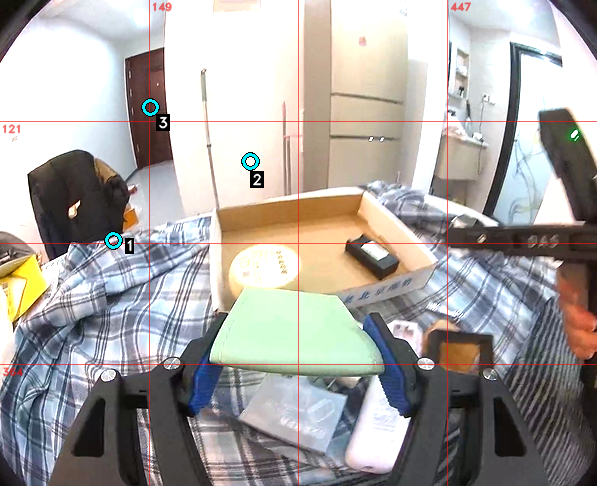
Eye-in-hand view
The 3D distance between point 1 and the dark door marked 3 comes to 164.9 in.
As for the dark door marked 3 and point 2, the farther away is the dark door marked 3.
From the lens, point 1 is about 11.0 in away.
